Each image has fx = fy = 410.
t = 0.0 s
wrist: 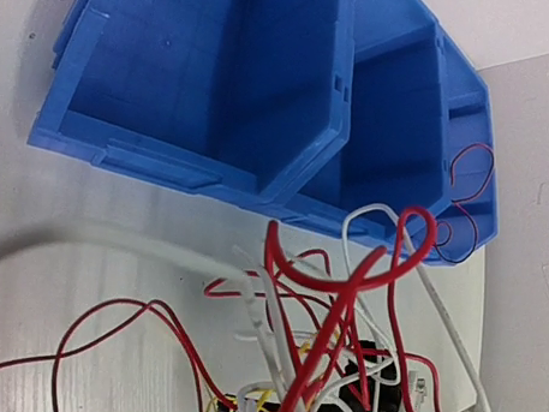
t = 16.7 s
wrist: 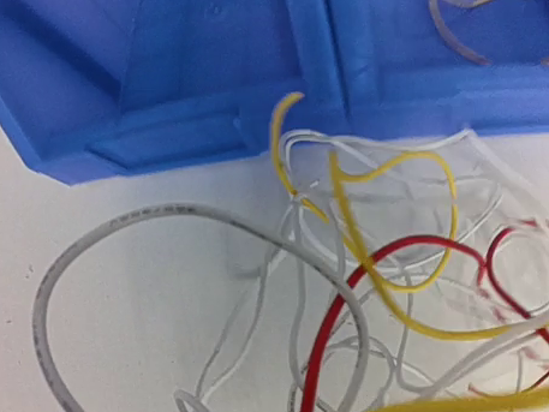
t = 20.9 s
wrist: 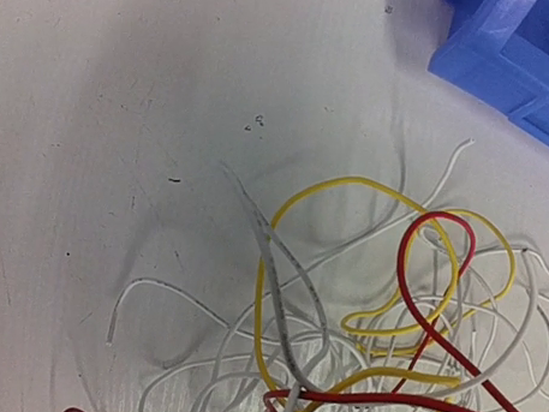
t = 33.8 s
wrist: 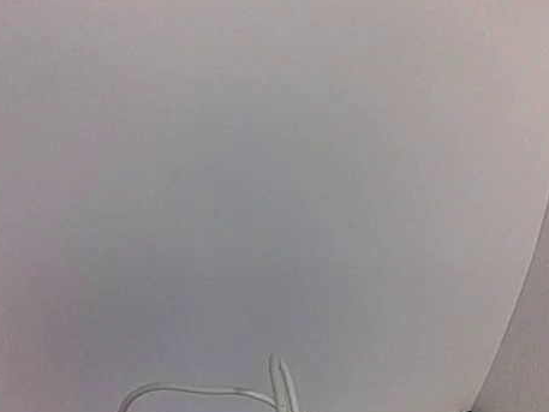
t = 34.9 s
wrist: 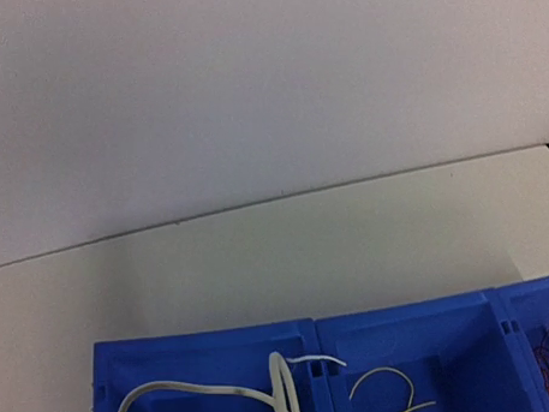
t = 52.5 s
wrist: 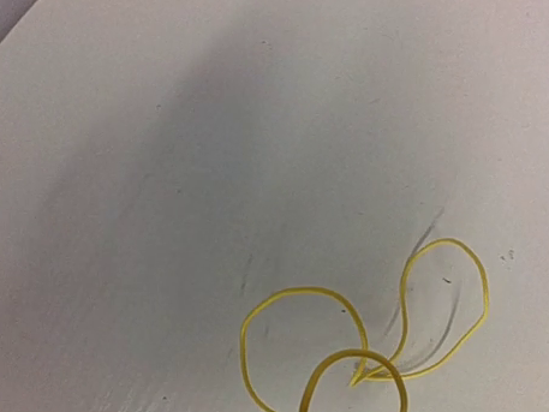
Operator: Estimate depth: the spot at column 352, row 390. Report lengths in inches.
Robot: 6.4
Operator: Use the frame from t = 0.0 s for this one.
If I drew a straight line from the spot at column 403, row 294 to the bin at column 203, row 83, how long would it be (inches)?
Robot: 13.4
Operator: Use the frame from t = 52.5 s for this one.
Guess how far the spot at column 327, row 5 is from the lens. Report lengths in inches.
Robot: 8.0
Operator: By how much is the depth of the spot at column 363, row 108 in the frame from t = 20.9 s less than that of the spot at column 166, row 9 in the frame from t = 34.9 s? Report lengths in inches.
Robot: 4.6
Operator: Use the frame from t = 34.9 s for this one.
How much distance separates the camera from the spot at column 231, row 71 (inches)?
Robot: 13.6
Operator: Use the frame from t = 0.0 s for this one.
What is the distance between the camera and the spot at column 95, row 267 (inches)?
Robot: 9.4
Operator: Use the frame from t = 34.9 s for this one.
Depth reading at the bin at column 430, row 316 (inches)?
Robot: 11.1
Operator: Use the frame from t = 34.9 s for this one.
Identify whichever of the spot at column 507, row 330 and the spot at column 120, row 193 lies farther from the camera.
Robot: spot at column 120, row 193
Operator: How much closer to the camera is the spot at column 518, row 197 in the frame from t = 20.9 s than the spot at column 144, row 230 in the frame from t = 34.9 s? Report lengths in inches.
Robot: 11.2
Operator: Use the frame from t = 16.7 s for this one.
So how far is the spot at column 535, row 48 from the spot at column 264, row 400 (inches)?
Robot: 9.0
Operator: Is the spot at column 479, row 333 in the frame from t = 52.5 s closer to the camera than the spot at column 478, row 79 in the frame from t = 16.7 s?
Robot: nope
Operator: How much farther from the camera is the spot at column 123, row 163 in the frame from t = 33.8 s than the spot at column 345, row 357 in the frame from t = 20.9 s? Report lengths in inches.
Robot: 11.5
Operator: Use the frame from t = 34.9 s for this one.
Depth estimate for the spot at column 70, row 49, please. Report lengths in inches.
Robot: 10.9
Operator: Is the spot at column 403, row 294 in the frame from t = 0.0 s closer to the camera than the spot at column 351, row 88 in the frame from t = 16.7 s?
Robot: nope
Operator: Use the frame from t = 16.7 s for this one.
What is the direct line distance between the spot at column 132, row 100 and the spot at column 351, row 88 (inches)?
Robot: 6.0
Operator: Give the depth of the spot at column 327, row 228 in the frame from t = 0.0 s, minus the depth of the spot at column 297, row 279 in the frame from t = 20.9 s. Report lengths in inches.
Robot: 7.2
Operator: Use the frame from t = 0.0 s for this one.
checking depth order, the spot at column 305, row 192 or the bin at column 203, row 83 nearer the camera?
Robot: bin at column 203, row 83
